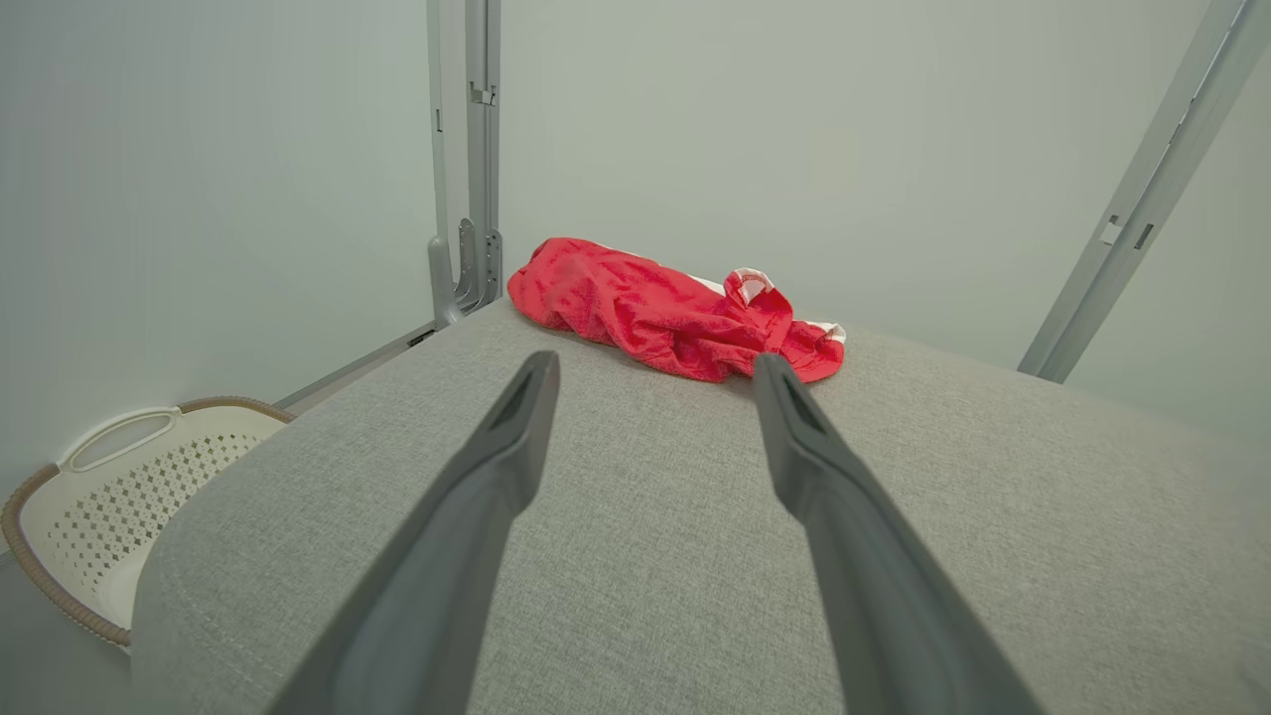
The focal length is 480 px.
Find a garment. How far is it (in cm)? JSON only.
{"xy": [665, 313], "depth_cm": 37.4}
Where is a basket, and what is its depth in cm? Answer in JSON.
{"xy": [119, 487], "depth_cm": 53.4}
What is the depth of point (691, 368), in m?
0.370
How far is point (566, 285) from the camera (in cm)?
41.3
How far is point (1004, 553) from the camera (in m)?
0.257
